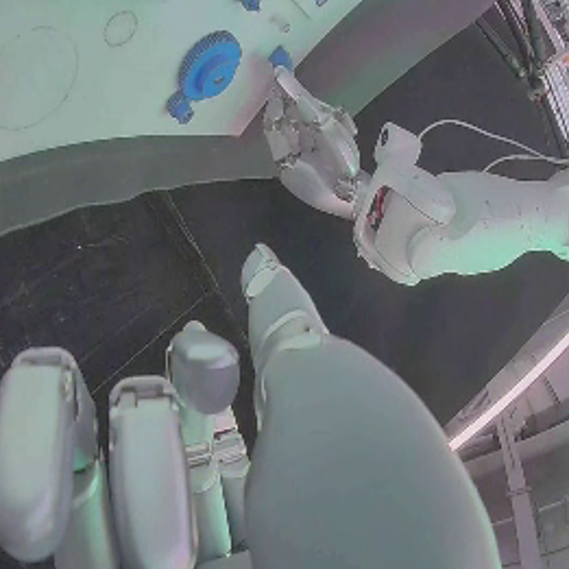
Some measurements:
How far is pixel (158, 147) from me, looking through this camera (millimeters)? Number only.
348

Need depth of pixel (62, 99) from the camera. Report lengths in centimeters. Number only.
17.6

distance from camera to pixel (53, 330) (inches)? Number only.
27.1

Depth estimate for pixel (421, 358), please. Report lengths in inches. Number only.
46.8

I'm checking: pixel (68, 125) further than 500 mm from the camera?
No.

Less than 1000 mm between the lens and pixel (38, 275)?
Yes.

